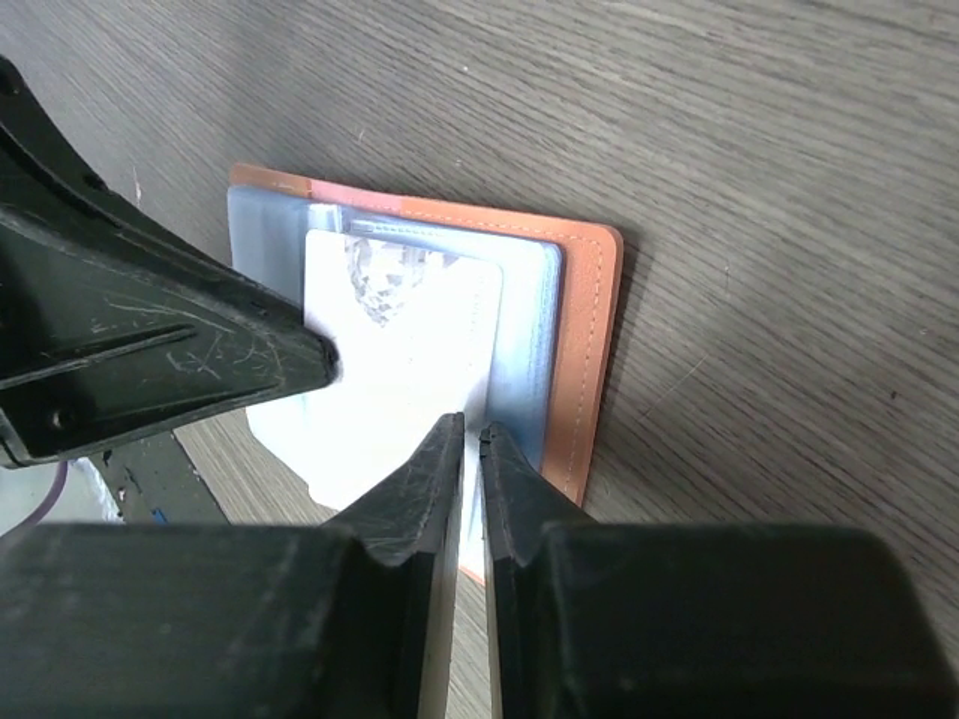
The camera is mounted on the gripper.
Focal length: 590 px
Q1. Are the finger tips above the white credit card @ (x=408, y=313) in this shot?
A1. No.

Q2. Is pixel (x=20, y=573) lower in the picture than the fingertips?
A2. Yes.

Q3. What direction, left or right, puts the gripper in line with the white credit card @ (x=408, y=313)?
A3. Left, as far as I can tell.

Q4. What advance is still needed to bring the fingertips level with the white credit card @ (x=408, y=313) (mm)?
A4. Around 27 mm to go.

